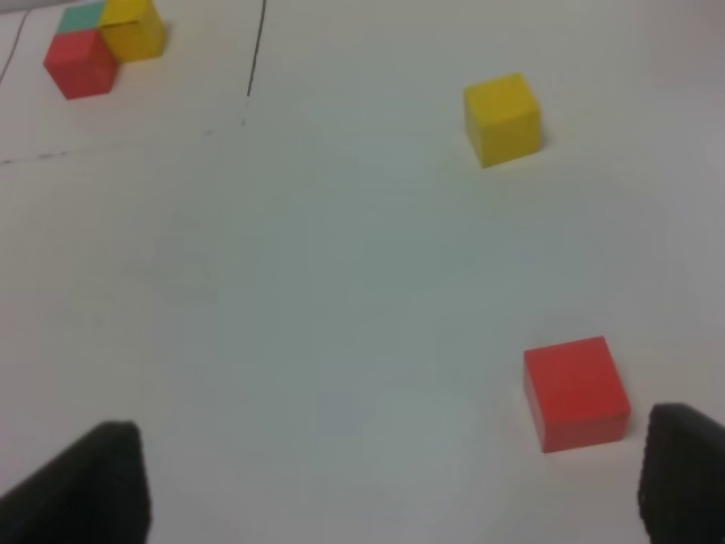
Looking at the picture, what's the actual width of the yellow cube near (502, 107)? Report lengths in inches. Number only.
1.9
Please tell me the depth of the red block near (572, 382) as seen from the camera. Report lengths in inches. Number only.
12.3
